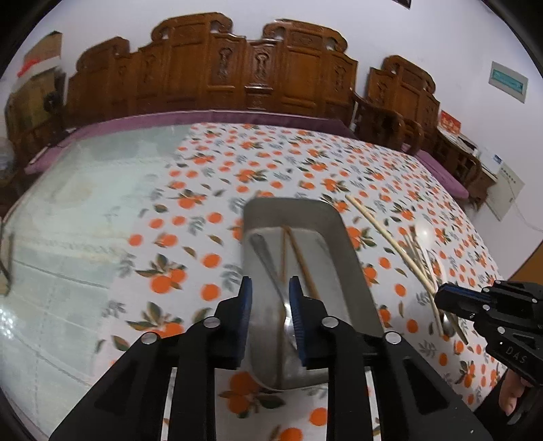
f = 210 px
Out of the surface at (207, 311) and the surface at (244, 216), the one further from the camera is the surface at (244, 216).
Looking through the camera, the surface at (318, 356) is about 6.3 cm away.
In camera coordinates, the surface at (192, 261) has a depth of 24.1 cm.
